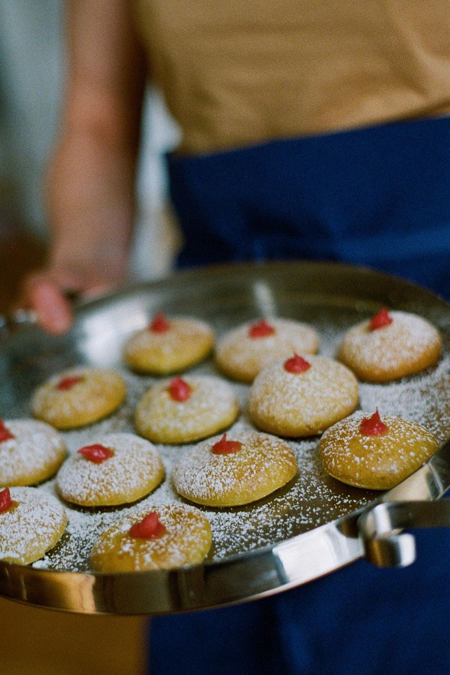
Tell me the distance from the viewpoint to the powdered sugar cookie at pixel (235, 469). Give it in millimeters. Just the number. 505
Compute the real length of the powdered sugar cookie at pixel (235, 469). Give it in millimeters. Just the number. 64
